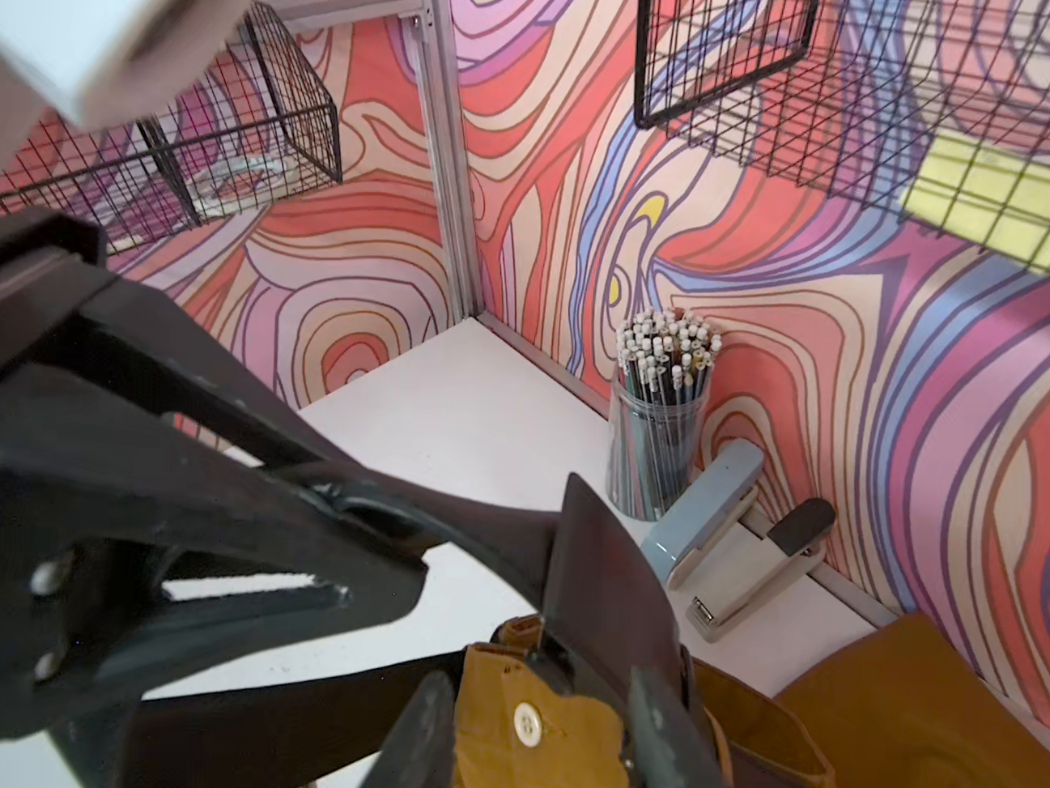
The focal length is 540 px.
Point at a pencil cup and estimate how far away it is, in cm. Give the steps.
Position in the image: (648, 453)
Edges: (610, 447), (690, 460)
Size in the image = sqrt((690 - 610)^2 + (460 - 447)^2) = 81 px
Actual size ≈ 7.4 cm
Depth = focal length * actual size / size in the image = 540 * 7.4 / 81 = 49.3 cm
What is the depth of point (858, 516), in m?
0.485
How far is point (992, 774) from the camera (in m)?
0.385
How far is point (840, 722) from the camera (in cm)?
41.5
